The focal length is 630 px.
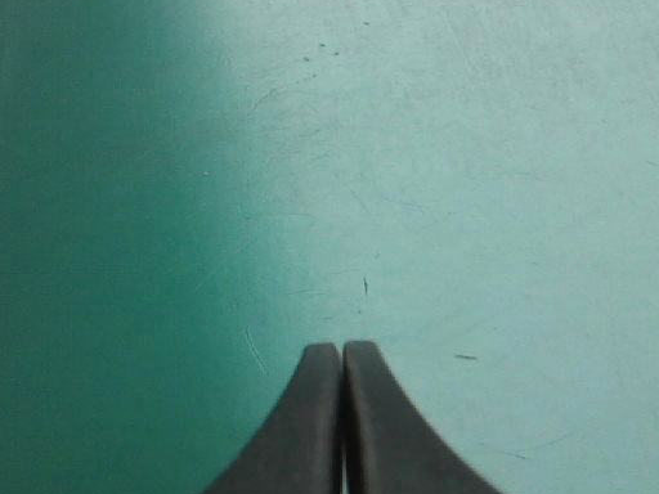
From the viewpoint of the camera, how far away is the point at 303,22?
1.152 feet

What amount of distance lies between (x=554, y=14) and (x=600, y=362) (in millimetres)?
197

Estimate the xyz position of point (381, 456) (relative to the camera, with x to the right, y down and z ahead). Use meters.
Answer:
(0.006, 0.026, 0.080)

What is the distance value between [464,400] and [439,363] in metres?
0.017

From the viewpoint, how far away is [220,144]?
0.313m

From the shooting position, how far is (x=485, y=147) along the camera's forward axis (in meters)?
0.307

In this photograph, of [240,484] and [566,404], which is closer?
[240,484]

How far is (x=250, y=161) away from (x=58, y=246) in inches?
3.73

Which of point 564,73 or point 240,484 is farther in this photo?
point 564,73

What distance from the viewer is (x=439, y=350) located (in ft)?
0.853

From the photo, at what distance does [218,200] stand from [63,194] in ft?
0.240

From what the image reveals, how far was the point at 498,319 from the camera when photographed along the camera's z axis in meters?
0.265

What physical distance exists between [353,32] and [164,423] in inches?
8.79

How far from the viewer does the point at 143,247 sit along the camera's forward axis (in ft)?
0.942

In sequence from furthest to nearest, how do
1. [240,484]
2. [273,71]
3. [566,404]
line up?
[273,71] > [566,404] > [240,484]

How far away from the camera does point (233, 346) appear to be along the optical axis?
0.264 metres

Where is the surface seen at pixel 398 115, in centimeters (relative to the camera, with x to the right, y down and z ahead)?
(3.5, -6.7, 31.8)

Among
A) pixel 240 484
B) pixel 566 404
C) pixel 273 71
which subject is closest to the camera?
pixel 240 484

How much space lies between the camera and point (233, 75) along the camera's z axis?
335mm

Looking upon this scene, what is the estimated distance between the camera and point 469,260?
0.279 m

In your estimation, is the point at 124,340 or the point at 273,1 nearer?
the point at 124,340

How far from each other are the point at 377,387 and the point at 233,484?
0.098ft

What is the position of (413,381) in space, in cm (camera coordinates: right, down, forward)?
(3.3, 5.3, 25.5)
